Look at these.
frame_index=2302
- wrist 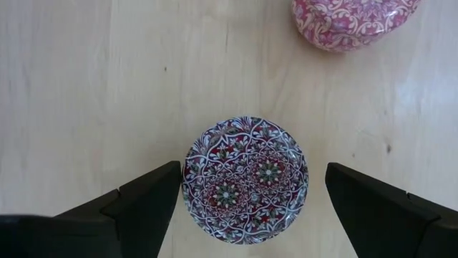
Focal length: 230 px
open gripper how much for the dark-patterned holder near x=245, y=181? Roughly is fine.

~0.06 meters

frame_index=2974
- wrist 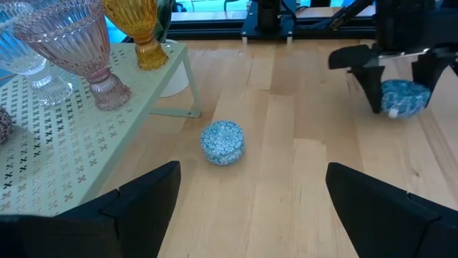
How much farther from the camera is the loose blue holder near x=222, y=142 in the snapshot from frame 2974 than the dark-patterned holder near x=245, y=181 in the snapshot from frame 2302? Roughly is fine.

0.21 meters

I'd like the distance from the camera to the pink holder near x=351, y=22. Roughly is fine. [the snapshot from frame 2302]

~0.11 meters

